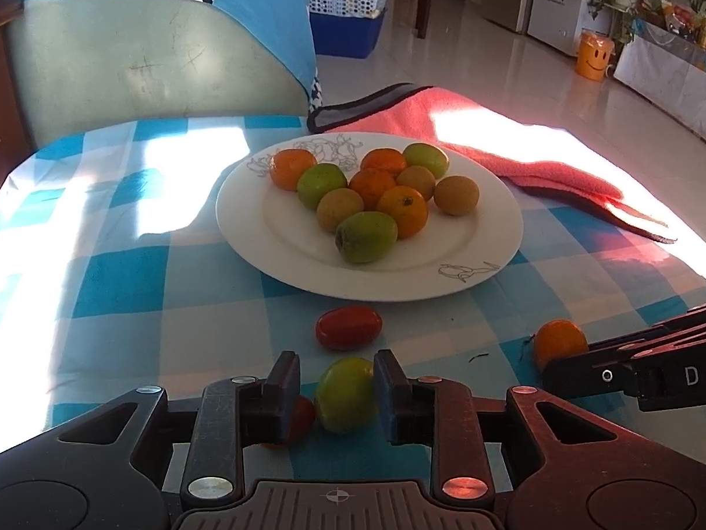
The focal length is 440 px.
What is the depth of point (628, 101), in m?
1.81
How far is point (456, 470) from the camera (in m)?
0.07
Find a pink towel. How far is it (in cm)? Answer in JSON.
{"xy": [543, 160], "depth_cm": 32.4}
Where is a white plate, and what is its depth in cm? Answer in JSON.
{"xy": [265, 223], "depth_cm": 27.1}
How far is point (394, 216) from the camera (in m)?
0.26
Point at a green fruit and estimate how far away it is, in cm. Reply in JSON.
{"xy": [365, 236], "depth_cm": 23.9}
